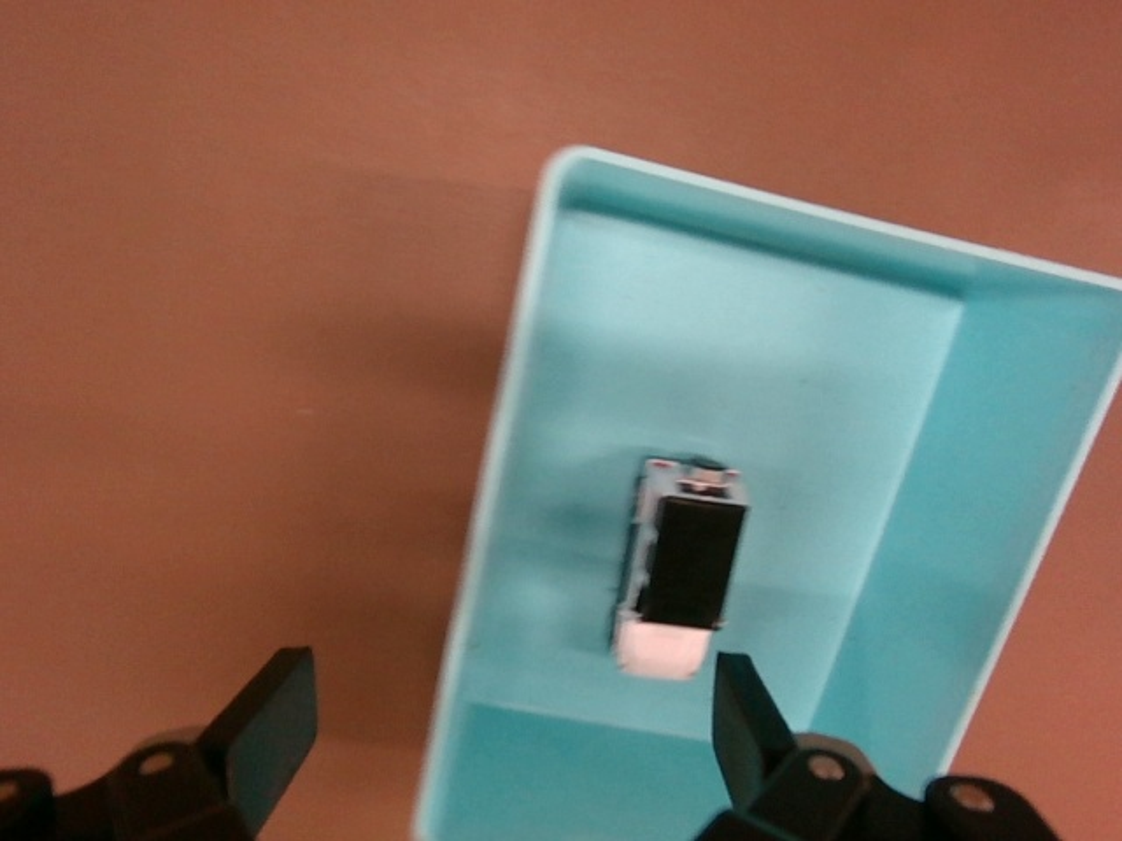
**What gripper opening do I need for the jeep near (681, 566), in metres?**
approximately 0.056 metres

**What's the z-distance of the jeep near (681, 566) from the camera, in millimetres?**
approximately 336 millimetres

